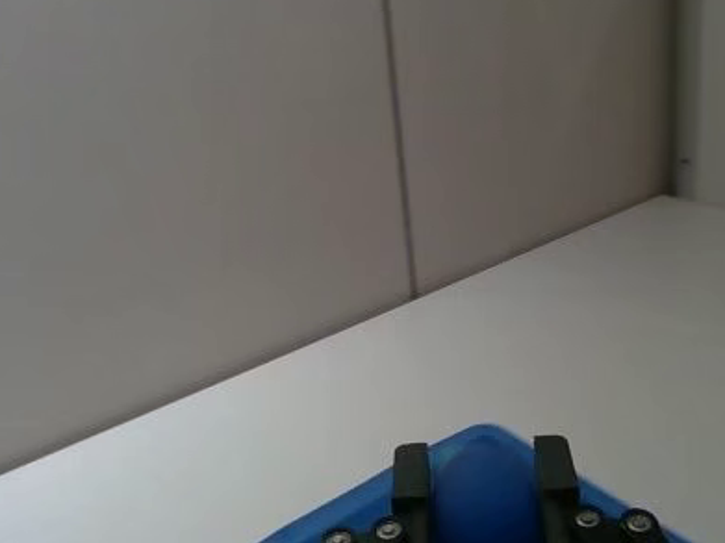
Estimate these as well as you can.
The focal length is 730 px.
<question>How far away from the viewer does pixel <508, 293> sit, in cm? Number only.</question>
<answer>71.3</answer>
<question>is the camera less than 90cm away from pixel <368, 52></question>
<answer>Yes</answer>
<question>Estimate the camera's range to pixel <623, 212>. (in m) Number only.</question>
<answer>0.891</answer>
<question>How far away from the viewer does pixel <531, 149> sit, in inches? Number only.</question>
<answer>30.2</answer>
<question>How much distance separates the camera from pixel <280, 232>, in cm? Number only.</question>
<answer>60.7</answer>
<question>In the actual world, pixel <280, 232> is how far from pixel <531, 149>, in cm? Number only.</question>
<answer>31.1</answer>
